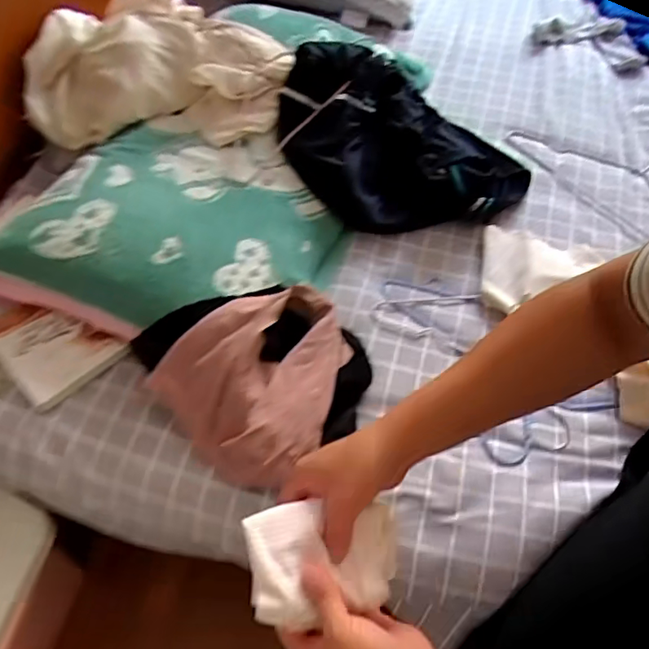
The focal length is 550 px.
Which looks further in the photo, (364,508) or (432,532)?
(432,532)

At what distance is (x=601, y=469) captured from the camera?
644 millimetres

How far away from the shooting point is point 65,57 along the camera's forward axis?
0.757 meters

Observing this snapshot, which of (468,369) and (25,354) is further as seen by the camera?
(25,354)

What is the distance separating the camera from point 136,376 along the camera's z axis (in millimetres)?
684

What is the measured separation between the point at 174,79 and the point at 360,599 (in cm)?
75.3

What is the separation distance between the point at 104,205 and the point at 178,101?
0.756 feet

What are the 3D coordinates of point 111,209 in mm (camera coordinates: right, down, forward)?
(-274, -148, 710)

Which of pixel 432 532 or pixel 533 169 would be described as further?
pixel 533 169

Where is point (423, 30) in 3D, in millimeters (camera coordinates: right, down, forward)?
(207, -614, 1155)

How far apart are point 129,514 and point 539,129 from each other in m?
0.900

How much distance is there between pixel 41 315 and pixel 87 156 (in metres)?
0.238

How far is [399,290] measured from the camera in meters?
0.780

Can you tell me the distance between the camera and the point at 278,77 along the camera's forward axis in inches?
33.91

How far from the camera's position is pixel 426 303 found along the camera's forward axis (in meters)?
0.767

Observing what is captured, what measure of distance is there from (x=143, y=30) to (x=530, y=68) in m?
0.703

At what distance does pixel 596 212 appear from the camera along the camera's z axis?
2.864 feet

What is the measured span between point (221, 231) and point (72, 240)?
0.181 meters

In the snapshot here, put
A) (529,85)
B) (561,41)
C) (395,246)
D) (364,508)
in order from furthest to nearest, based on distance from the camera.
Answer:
(561,41), (529,85), (395,246), (364,508)

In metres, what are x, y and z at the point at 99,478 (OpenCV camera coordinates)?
(-0.261, 0.178, 0.640)

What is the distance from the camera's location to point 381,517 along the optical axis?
455mm

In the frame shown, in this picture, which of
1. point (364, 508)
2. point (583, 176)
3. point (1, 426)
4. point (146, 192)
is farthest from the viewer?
point (583, 176)

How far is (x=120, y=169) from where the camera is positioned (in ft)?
2.489
